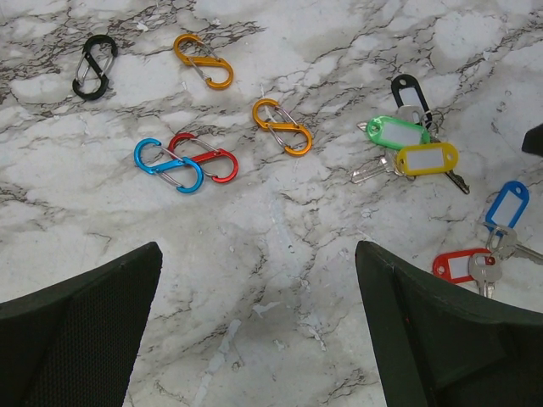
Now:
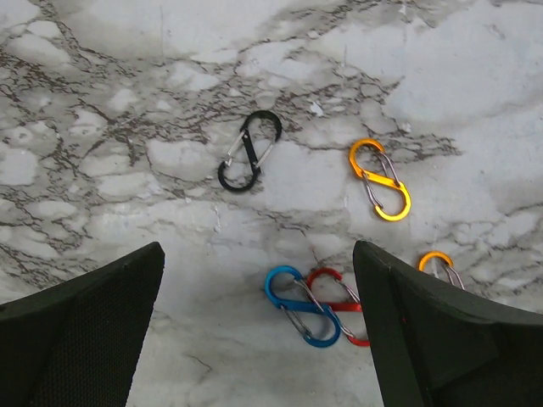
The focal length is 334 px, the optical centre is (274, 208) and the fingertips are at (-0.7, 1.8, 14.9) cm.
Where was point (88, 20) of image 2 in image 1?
out of view
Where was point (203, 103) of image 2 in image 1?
[48, 44]
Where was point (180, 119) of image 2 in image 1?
[32, 60]
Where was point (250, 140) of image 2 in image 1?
[92, 59]
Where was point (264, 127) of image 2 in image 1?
[104, 49]
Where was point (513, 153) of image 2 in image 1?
[303, 19]
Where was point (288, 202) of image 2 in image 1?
[138, 97]
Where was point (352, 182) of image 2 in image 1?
[185, 70]
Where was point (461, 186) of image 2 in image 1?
[271, 51]
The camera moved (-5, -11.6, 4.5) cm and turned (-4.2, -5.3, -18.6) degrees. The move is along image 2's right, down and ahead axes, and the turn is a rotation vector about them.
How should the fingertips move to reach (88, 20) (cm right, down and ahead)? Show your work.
In image 1: out of view, so can't triangulate
Depth by eye ≈ 19.2 cm
Right of the camera ≈ -10.9 cm
Down from the camera ≈ -10.9 cm
Offset = (right, down, depth) − fingertips = (-10.9, -10.9, 19.2) − (-0.7, 1.8, 14.9) = (-10.2, -12.7, 4.3) cm
Between the fingers? no
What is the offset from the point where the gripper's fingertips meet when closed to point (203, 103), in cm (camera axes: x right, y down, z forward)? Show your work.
In image 1: (48, 44)
Lens distortion: small
Without the rotation = (48, 44) rotated by (4.2, 5.3, 18.6) degrees = (147, -38)
Disparity in y = -38 − 103 = -141 px
Pixels from centre = -38 − 208 = -246 px
Depth = (focal length × move down − pixels from centre × move ahead) ÷ disparity = (334 × (-11.6) − (-246) × 4.5) ÷ (-141) = (-3874.4 − (-1107)) ÷ (-141) = -2767.4 ÷ (-141) = 19.6 cm
Right of the camera = (x − centre x) × depth ÷ focal length = (203 − 274) × 19.6 ÷ 334 = -4.2 cm
Down from the camera = (y − centre y) × depth ÷ focal length = (103 − 208) × 19.6 ÷ 334 = -6.2 cm
Offset = (right, down, depth) − fingertips = (-4.2, -6.2, 19.6) − (-0.7, 1.8, 14.9) = (-3.5, -8.0, 4.7) cm
Between the fingers? no
